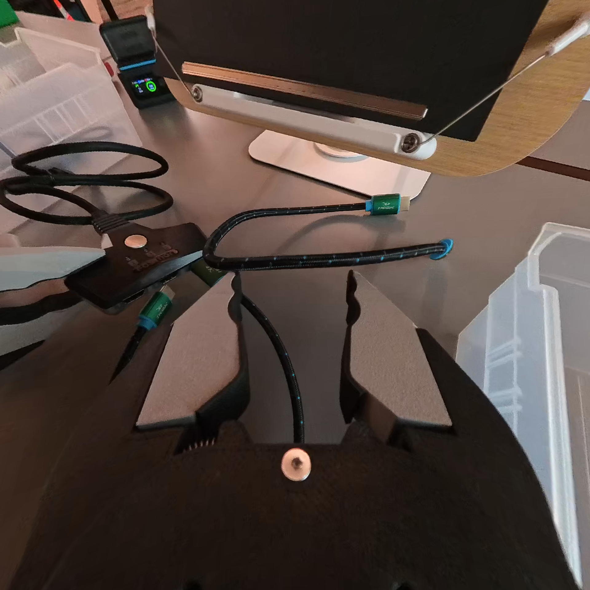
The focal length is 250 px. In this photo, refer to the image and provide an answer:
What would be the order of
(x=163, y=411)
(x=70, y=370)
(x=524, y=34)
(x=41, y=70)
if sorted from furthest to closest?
(x=41, y=70)
(x=70, y=370)
(x=524, y=34)
(x=163, y=411)

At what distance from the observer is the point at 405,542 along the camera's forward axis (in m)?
0.041

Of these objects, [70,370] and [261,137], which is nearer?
[70,370]

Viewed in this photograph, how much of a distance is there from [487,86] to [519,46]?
0.019m

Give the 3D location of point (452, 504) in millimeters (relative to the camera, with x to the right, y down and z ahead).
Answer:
(28, 38, 45)

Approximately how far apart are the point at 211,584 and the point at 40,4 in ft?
8.328

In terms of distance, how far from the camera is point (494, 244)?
23.0 centimetres

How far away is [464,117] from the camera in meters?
0.153

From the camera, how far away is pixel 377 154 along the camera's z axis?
193mm

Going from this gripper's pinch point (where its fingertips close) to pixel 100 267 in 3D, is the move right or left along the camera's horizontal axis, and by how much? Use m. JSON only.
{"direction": "left", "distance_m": 0.132}

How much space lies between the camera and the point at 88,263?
0.165 meters

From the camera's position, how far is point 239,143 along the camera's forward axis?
0.346m

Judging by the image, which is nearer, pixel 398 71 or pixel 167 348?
pixel 167 348

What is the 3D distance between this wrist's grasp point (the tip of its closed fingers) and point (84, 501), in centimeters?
12.5

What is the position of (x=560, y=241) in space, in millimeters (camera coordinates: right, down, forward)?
(119, -24, 111)

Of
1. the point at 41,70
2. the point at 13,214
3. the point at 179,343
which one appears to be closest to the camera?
the point at 179,343

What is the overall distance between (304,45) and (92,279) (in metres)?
0.219

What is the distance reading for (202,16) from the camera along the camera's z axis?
7.89 inches

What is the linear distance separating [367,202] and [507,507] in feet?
0.799

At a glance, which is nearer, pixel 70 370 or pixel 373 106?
pixel 373 106

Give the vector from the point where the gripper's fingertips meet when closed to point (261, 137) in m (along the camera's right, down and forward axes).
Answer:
(-0.046, -0.203, 0.189)

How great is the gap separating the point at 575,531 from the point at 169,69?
372 millimetres

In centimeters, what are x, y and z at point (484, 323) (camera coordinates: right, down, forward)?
(11.5, 1.7, 15.1)

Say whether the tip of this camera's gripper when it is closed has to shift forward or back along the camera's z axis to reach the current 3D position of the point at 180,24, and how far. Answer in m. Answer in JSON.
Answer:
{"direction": "forward", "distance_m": 0.058}

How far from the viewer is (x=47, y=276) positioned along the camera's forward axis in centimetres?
15.2

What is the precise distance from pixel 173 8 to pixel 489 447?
0.348 metres

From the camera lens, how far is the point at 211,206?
28.7cm
